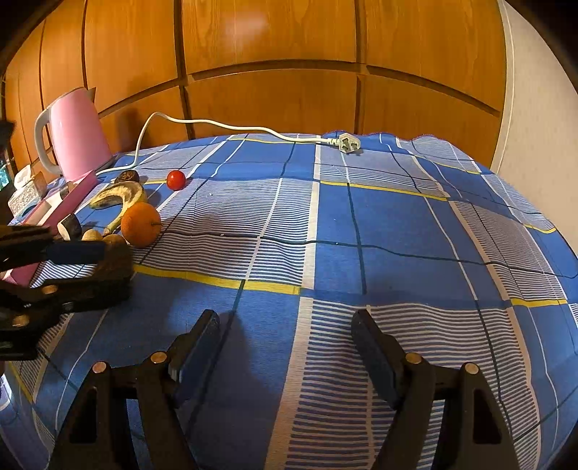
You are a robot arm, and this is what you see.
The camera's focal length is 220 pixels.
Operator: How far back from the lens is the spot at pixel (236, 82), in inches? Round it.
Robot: About 14 in.
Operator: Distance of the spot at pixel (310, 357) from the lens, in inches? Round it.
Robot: About 4 in.
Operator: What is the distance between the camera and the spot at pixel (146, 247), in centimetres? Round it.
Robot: About 17 cm.
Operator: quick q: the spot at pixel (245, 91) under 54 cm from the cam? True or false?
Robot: True.
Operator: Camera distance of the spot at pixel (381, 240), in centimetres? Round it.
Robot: About 17 cm.
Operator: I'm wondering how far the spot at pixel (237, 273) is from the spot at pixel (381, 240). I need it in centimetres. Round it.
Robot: About 11 cm.
